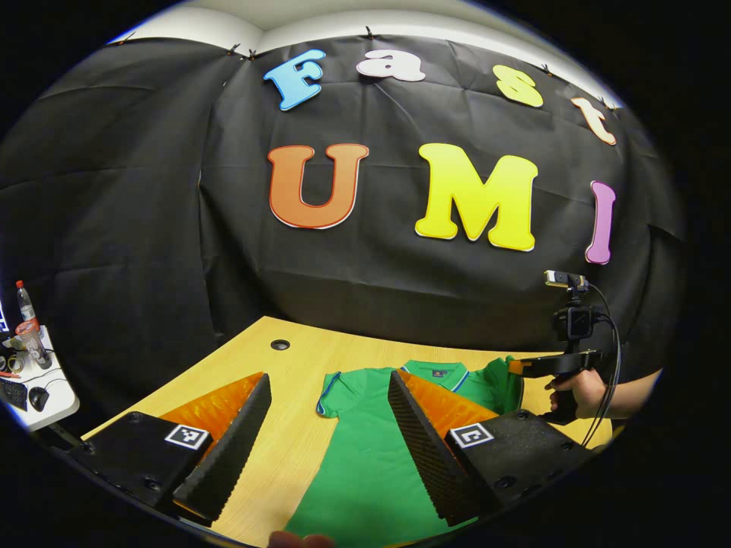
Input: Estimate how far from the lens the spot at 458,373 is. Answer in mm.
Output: ~523 mm.
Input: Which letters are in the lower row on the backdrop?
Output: U, M and I
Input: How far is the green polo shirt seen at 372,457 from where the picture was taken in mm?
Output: ~277 mm.
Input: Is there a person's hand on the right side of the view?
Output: Yes, a hand is holding a device on the right.
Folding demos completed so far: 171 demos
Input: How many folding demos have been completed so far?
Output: 171 demos
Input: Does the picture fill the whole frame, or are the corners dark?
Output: The corners are dark.
